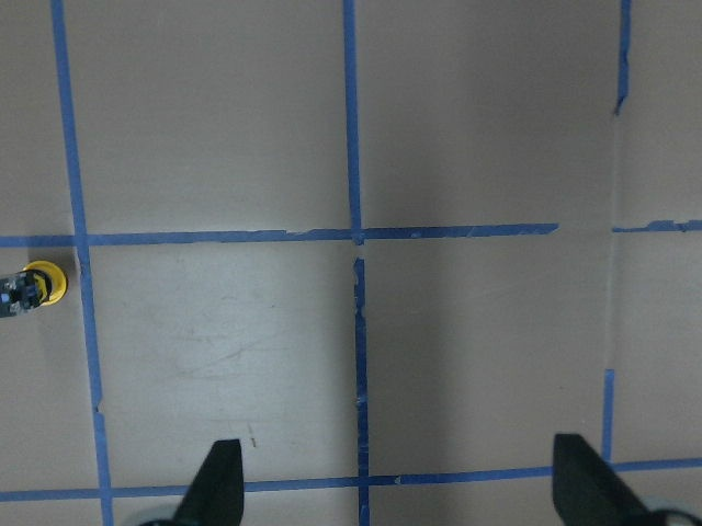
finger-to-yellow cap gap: 39 cm.
